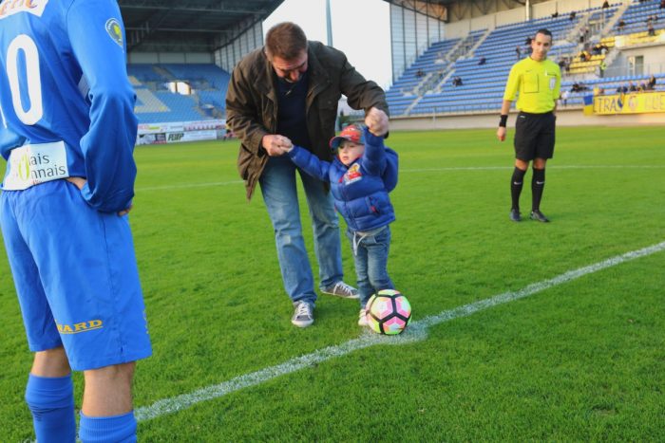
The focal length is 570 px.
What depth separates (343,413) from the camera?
8.39 ft

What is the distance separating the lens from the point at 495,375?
283 centimetres

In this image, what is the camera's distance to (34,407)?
1.96m

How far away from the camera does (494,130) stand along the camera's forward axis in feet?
100

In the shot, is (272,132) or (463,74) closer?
(272,132)

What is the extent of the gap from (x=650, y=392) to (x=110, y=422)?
2.29 metres

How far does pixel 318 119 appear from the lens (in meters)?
3.71

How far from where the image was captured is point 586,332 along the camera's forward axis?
3.30 m

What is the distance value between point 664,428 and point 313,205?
8.33 feet

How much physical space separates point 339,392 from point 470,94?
131 ft

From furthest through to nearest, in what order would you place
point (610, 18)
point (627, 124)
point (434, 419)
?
point (610, 18)
point (627, 124)
point (434, 419)

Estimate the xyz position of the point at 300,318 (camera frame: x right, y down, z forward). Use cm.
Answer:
(-21, 63, 369)

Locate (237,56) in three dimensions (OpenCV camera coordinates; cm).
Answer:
(-874, -1529, 5256)

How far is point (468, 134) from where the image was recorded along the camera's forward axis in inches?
1096

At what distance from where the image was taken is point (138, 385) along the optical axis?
2.95m

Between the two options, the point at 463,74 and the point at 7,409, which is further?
the point at 463,74

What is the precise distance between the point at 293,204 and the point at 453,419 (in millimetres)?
1926

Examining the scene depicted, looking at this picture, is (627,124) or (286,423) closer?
(286,423)

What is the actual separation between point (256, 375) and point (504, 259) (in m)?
2.80

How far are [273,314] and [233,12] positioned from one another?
4683 cm

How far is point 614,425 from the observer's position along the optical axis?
2330mm

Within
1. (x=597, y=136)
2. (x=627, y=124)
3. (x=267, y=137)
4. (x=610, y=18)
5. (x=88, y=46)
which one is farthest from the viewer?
(x=610, y=18)

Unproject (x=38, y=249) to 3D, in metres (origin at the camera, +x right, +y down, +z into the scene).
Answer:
(-0.88, 0.09, 1.70)
